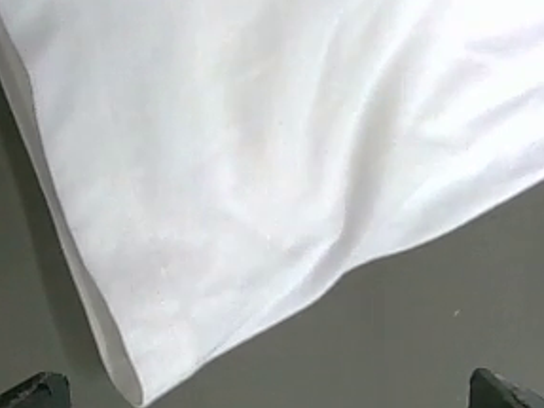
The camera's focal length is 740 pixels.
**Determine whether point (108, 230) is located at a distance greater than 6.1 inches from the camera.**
Yes.

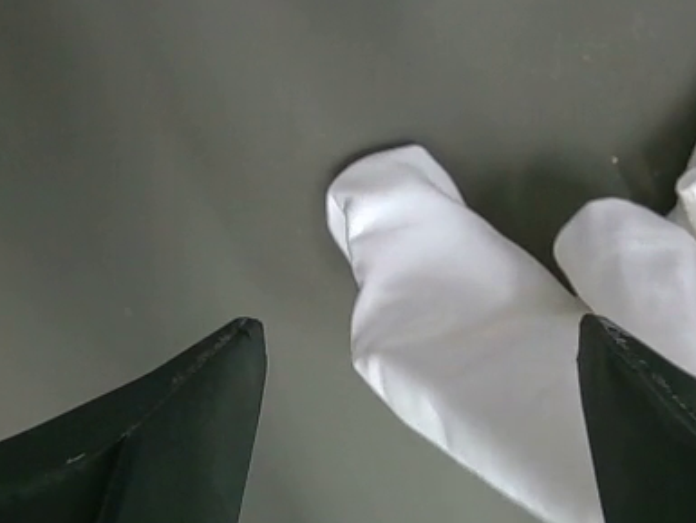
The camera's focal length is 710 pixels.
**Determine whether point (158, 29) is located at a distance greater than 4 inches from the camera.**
Yes.

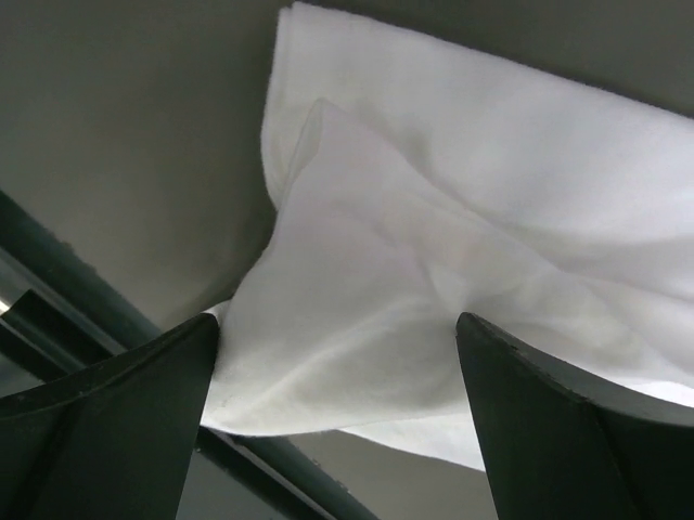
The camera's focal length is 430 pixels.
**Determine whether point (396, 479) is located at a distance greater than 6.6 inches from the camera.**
Yes.

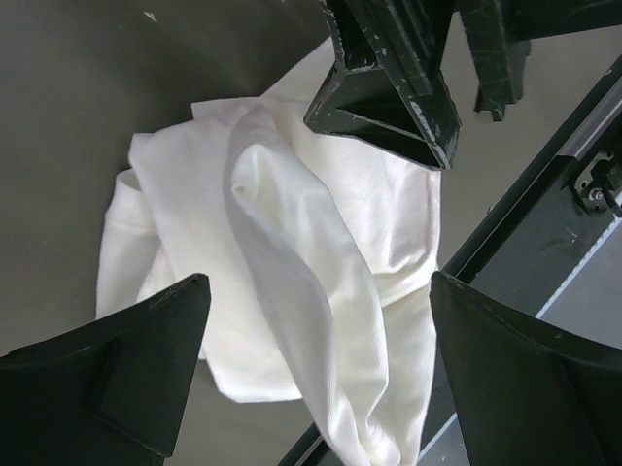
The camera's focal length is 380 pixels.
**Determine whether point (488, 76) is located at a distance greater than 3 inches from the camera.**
Yes.

